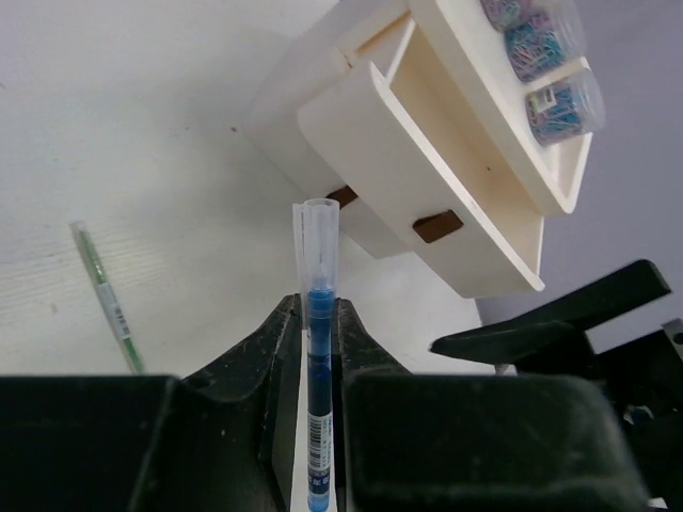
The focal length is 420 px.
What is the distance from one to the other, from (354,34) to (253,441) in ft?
1.17

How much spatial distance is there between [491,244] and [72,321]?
33.7 cm

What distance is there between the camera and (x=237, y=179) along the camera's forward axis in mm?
449

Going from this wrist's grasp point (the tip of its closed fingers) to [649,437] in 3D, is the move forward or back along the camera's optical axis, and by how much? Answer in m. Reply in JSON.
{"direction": "forward", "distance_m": 0.054}

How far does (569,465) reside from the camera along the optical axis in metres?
0.03

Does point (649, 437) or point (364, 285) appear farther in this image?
point (364, 285)

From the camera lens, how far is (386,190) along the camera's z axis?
0.33 m

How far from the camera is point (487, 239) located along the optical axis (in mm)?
340

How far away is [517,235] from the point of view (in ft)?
1.41

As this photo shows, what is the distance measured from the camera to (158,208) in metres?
0.38

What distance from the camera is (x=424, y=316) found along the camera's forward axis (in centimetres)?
64.1

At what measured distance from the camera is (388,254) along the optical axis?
0.56m

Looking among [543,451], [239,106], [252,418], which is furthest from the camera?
[239,106]

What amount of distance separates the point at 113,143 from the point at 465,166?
0.35 m

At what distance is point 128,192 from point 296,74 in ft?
0.63

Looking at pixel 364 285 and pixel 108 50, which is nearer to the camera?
pixel 108 50

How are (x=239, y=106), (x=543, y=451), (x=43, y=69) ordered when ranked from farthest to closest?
(x=239, y=106), (x=43, y=69), (x=543, y=451)

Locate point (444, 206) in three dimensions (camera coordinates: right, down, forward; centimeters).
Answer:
(8.6, -4.1, 32.4)

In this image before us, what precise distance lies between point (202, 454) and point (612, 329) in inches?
31.06

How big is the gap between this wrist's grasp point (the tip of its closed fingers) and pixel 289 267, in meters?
0.33

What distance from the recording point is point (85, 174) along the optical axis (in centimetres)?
34.4

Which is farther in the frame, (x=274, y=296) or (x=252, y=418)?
(x=274, y=296)

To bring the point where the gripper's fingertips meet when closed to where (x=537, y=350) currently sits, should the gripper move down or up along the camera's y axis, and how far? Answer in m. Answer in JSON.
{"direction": "down", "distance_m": 0.035}

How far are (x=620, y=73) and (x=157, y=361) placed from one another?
2.268 feet

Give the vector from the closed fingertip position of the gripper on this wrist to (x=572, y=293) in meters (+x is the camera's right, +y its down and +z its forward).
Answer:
(0.136, 0.002, 0.078)

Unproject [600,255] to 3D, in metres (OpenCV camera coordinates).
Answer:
(0.424, -0.007, 0.660)

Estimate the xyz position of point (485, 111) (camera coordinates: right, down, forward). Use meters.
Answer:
(0.126, -0.123, 0.345)
